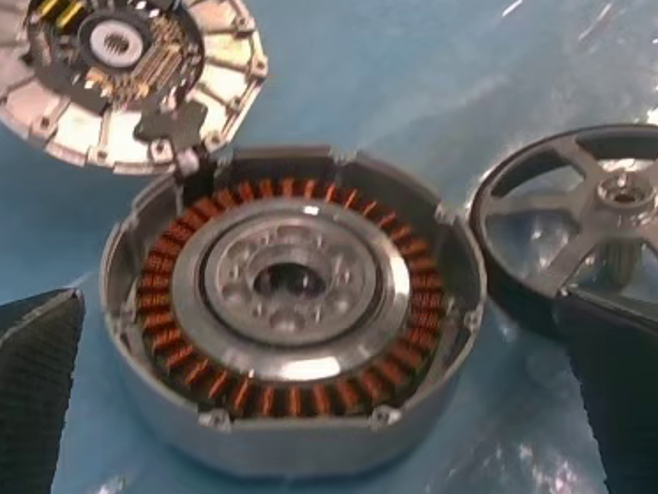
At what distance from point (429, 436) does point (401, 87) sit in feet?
0.508

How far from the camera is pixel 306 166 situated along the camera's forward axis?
200 millimetres

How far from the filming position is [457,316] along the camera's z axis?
177 mm

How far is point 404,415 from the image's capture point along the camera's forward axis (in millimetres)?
155

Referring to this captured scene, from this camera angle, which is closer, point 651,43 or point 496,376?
point 496,376

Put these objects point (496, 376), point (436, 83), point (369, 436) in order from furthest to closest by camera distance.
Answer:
point (436, 83) → point (496, 376) → point (369, 436)

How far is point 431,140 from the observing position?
264mm

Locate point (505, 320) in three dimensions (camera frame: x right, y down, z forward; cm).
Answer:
(5.0, 2.1, 20.6)

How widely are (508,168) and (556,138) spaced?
0.060 ft

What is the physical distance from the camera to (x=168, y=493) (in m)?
0.165

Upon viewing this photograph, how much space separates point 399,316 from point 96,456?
0.083 metres

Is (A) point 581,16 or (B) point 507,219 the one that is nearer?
(B) point 507,219

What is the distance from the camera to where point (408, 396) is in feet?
0.535

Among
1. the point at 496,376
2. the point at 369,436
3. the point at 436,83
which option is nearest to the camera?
the point at 369,436

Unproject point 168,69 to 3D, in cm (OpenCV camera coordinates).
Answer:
(-4.9, -5.5, 21.1)

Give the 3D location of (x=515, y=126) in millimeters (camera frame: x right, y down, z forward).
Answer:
(71, -46, 274)

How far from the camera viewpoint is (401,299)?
173mm

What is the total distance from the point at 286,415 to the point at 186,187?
2.95 inches

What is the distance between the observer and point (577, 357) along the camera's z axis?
10.2 cm

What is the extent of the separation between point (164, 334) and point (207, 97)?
0.081m

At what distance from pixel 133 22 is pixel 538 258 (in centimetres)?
14.4

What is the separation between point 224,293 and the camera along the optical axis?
6.74 inches
